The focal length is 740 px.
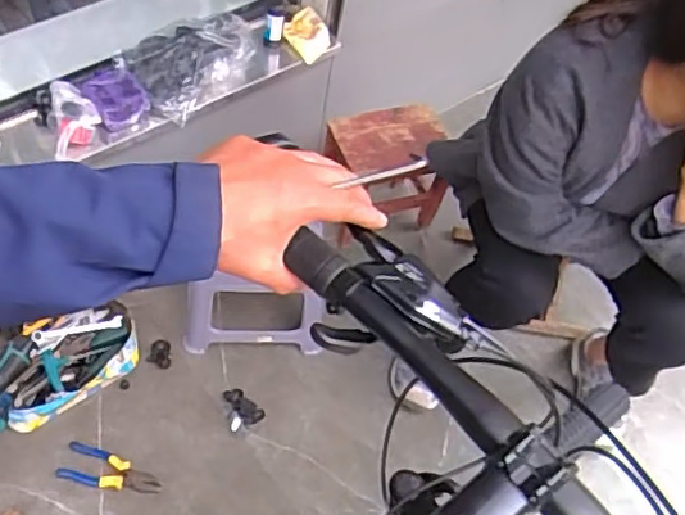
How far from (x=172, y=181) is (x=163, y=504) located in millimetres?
1012

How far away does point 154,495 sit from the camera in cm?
133.8

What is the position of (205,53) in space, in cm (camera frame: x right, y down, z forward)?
(-26.1, -38.8, 138.1)

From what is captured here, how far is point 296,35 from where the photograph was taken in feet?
4.909

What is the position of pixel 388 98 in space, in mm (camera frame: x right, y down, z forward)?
(115, -414, 1934)

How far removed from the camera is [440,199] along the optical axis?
67.62 inches

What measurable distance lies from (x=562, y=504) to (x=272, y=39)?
1234 mm

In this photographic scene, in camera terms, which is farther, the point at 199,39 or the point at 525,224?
the point at 199,39

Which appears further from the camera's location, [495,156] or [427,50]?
[427,50]

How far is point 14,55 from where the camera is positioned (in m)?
1.366

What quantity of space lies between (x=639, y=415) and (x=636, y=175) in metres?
0.668

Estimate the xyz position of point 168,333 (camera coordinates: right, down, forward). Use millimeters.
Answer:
(-368, 160, 1530)

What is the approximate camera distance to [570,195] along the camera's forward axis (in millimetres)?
1166

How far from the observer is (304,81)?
154.6 centimetres

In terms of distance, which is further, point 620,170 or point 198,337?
point 198,337

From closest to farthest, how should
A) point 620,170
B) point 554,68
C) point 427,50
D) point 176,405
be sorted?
point 554,68, point 620,170, point 176,405, point 427,50

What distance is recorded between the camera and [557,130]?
3.469ft

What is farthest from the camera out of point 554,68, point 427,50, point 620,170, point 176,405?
point 427,50

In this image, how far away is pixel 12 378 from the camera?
1346 millimetres

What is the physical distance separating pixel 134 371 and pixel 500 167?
0.832 m

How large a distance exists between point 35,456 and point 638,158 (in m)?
1.150

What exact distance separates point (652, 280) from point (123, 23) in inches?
42.58

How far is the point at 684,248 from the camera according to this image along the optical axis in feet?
3.553
